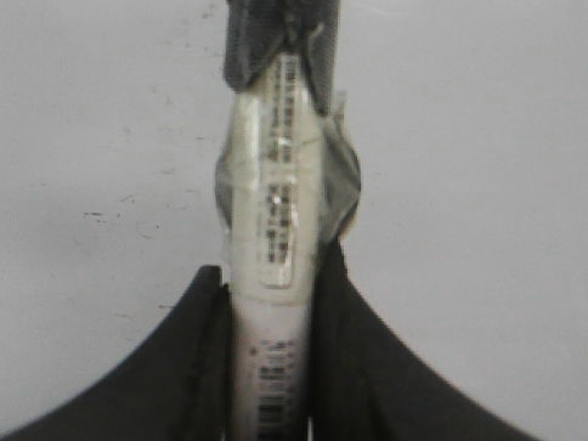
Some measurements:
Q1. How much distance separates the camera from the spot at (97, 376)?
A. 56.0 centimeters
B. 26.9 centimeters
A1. B

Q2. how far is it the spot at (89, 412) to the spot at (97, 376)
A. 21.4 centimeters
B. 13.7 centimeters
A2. A

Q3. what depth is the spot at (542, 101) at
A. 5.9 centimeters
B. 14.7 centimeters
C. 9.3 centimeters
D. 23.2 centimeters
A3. D

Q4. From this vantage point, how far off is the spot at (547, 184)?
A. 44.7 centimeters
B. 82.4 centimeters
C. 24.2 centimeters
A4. C

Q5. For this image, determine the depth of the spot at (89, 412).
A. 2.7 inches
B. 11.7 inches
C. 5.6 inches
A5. A

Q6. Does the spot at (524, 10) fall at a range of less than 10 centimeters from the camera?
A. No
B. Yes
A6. A

